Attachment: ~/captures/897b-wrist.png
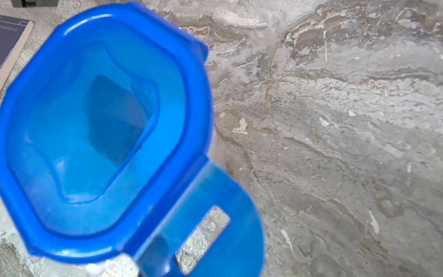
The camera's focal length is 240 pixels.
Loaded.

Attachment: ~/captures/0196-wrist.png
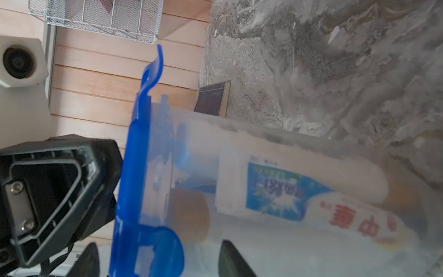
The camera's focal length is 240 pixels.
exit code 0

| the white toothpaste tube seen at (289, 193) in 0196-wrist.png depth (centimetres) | 11.5 |
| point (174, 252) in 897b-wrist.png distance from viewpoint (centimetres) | 7.1 |
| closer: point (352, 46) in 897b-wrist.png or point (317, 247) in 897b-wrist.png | point (317, 247) in 897b-wrist.png |
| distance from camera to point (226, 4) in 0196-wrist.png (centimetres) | 48.2 |
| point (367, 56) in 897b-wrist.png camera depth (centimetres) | 22.5 |
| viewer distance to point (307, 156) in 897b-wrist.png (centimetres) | 21.2 |
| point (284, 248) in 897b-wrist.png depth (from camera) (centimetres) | 19.9 |
